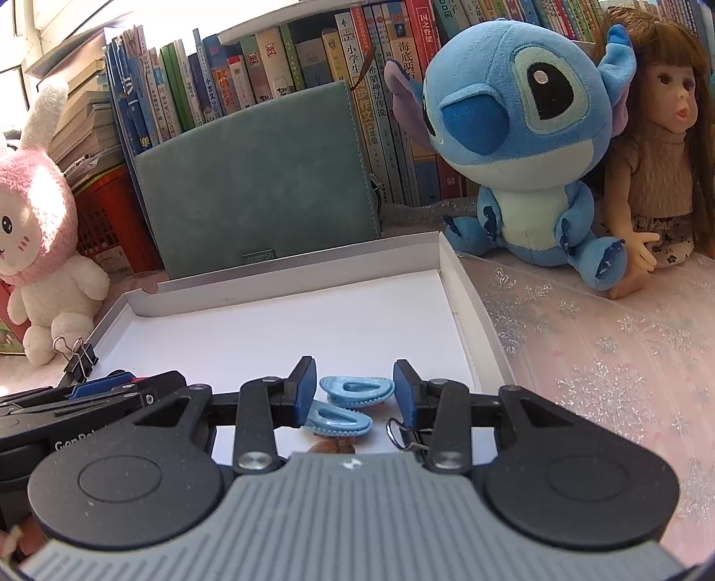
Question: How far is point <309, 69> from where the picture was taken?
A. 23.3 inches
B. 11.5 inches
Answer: B

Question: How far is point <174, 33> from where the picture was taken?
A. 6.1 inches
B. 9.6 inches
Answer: B

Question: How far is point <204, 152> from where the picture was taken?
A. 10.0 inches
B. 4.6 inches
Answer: A

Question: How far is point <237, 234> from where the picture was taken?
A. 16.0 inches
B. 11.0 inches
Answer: B

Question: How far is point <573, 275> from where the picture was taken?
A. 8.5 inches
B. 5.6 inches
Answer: A

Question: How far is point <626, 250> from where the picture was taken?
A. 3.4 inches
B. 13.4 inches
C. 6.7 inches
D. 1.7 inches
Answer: C

